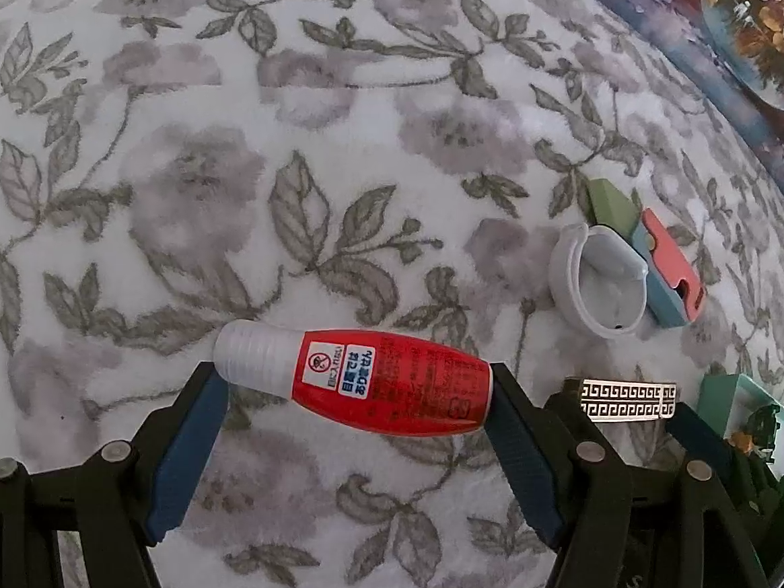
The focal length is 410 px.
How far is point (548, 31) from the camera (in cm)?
24.2
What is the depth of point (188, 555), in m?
0.126
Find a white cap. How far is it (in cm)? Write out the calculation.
Position in the image: (255, 356)
Opposite edges: (248, 388), (263, 322)
Size in pixels = √((263 - 248)² + (388 - 322)²) = 68 px
Physical size ≈ 1.8 cm
Distance = focal length · physical size / size in pixels = 410 · 1.8 / 68 = 10.9 cm
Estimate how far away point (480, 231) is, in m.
0.185
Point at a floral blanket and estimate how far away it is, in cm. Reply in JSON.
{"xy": [206, 89], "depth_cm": 18.1}
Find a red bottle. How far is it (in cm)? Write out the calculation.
Position in the image: (367, 380)
Opposite edges: (344, 423), (359, 330)
Size in pixels = √((359 - 344)² + (423 - 330)²) = 94 px
Physical size ≈ 2.4 cm
Distance = focal length · physical size / size in pixels = 410 · 2.4 / 94 = 10.5 cm
